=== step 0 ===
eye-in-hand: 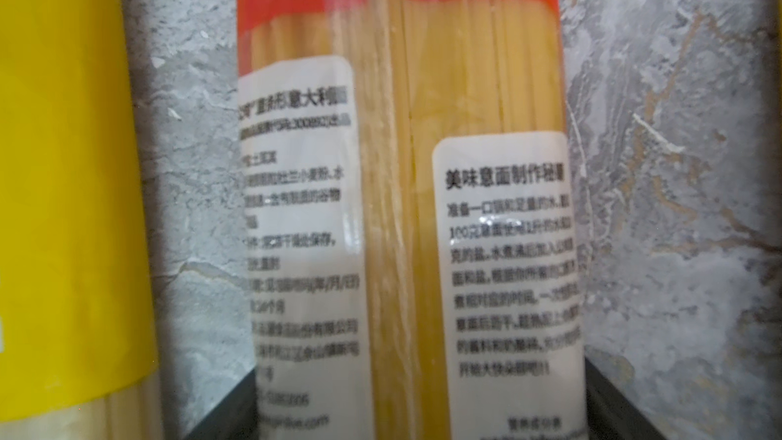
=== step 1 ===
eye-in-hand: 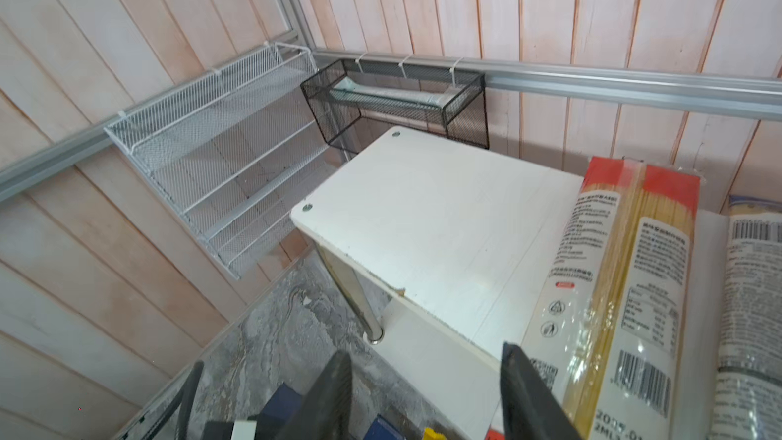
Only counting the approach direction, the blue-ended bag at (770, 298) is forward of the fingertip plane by 8.1 cm.
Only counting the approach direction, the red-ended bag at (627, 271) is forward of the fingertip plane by 11.1 cm.
